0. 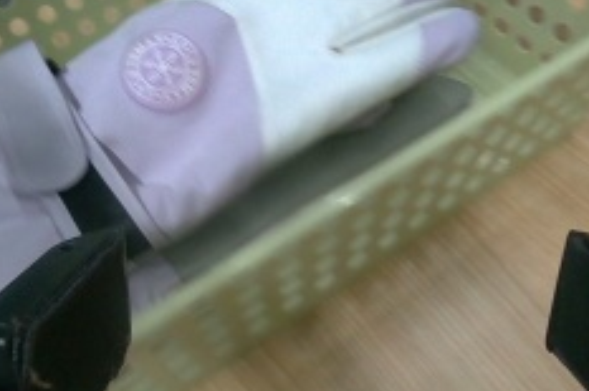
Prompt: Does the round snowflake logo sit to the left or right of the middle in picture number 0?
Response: left

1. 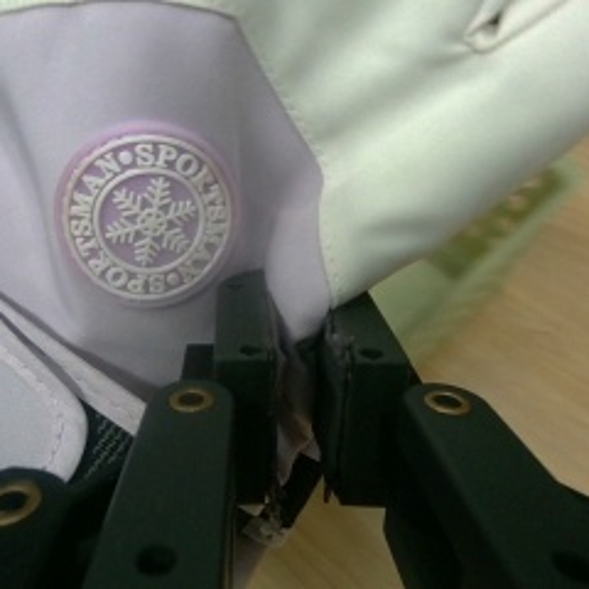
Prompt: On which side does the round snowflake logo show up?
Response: left

